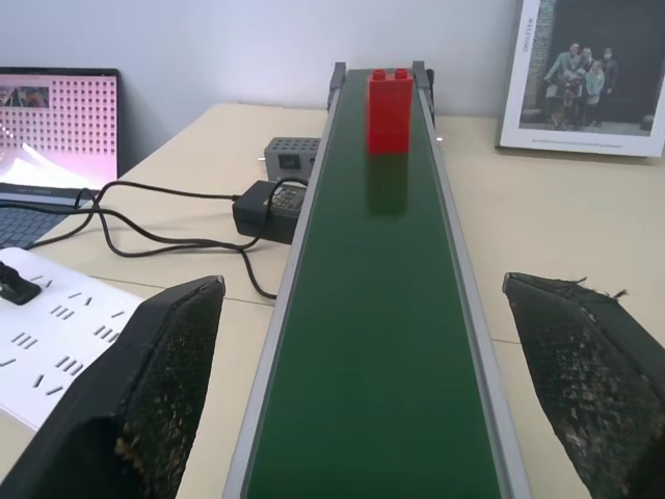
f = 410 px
Give a pixel on any block, and its distance along the optical axis in m. It may not be in the frame, in which case answer "can't see it".
column 389, row 109, 0.320 m
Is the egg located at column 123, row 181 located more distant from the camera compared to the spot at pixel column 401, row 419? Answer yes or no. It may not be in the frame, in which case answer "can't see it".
can't see it
Distance of the grey box located at column 291, row 157 from camera < 0.19 m? Answer yes or no. It may not be in the frame, in which case answer "can't see it".
no
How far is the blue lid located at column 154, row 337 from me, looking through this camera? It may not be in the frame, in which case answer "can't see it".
can't see it
